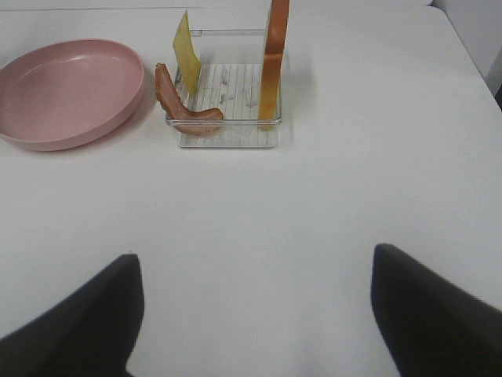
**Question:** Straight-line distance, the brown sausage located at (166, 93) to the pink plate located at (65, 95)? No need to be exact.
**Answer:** Roughly 189 mm.

